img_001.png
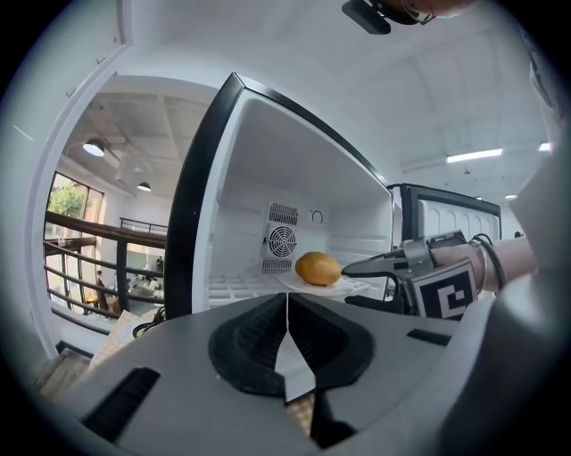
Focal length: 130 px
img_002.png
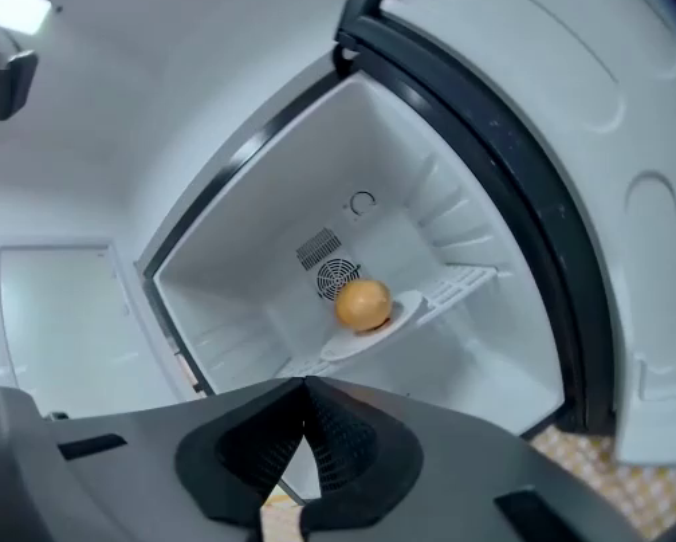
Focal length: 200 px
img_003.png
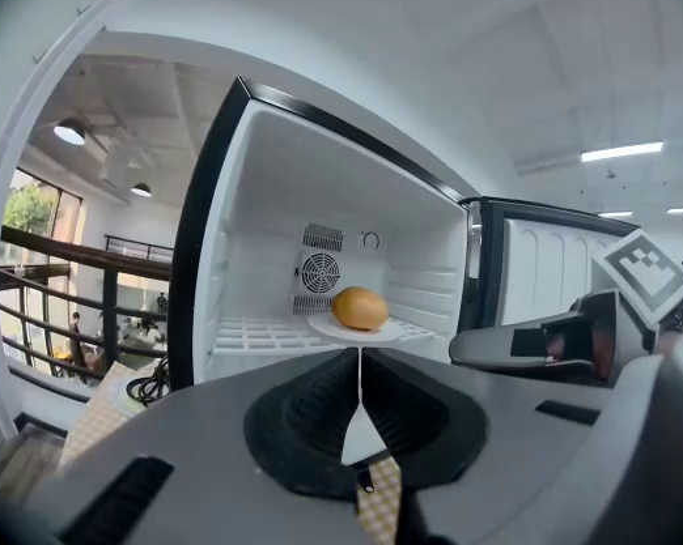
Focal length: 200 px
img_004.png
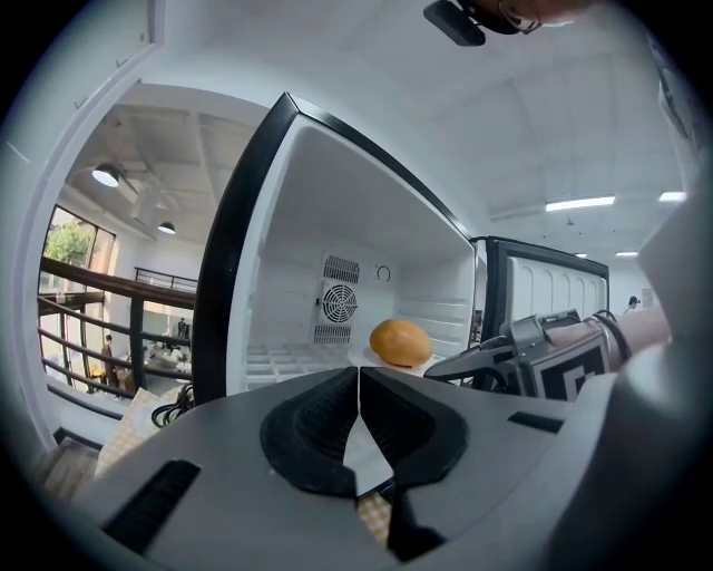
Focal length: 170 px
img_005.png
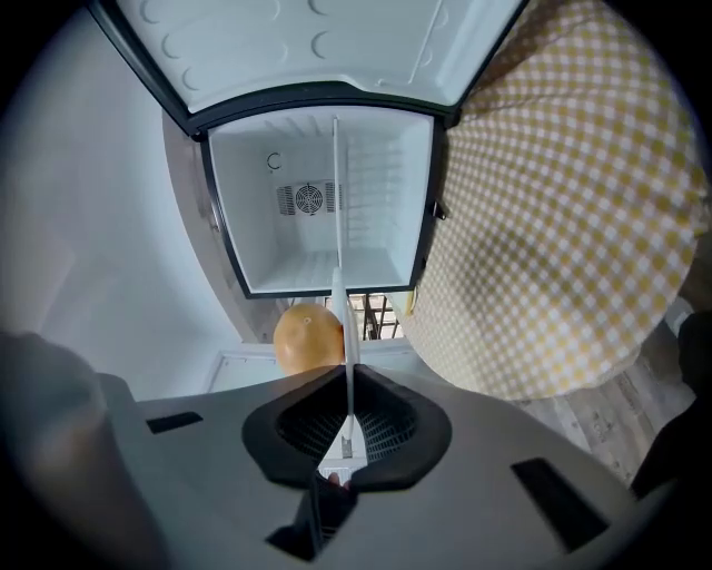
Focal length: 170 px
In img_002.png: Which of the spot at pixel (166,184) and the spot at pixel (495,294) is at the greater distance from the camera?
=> The spot at pixel (166,184) is further.
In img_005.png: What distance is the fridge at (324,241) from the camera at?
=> I'd say 0.564 m.
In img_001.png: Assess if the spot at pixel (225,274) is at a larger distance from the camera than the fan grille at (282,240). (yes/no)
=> No.
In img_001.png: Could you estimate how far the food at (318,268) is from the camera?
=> Roughly 0.241 m.
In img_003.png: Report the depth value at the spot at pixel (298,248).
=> Close to 0.382 m.
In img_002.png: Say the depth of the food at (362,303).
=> 0.239 m from the camera.
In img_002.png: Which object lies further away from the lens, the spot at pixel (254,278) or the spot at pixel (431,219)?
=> The spot at pixel (254,278) is further.
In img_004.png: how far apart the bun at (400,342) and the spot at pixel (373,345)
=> Best guess: 0.044 m.
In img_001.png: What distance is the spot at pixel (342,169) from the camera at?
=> Close to 0.222 m.
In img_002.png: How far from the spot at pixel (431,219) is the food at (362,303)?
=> Approximately 0.156 m.
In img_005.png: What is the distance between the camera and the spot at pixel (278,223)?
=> 0.502 m or so.
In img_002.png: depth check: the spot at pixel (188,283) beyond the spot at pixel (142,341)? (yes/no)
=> No.
